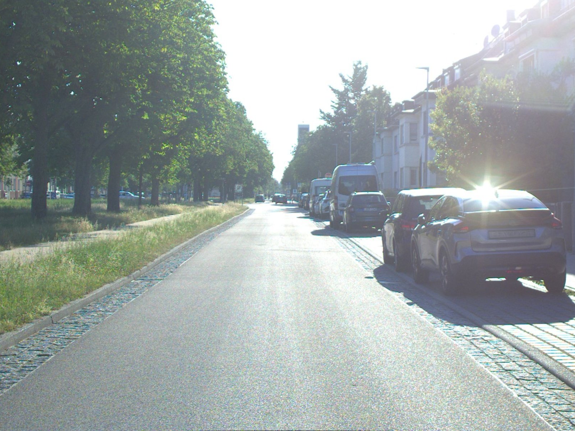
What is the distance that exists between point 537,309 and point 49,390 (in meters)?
8.16

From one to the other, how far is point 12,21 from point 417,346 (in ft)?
81.3

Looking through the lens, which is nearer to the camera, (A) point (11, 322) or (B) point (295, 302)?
(A) point (11, 322)

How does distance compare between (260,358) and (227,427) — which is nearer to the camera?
(227,427)

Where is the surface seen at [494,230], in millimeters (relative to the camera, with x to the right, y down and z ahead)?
(2928, 205, 17435)

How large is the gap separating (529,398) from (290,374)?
2.03 m

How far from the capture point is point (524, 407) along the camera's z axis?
893cm

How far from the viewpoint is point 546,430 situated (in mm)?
8090

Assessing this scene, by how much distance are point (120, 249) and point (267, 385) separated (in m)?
16.4

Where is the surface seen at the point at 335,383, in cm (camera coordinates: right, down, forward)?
(38, 131, 972)

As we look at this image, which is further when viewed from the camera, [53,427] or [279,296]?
[279,296]

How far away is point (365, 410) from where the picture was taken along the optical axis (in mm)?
8627

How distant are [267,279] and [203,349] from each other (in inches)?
376

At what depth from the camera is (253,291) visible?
18.8 meters

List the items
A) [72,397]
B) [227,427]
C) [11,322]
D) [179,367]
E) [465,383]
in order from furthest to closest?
1. [11,322]
2. [179,367]
3. [465,383]
4. [72,397]
5. [227,427]

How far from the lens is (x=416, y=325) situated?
46.6ft

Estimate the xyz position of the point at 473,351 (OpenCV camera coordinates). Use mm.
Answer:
(1798, 1306, 11888)

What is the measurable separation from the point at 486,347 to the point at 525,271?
5516 millimetres

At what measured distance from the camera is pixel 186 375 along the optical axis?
33.6 feet

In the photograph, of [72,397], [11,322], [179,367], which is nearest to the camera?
[72,397]

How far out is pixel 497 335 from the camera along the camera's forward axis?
13.4m

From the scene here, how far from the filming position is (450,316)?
15.5 metres

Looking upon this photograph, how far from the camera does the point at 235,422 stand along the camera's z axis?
26.5 feet
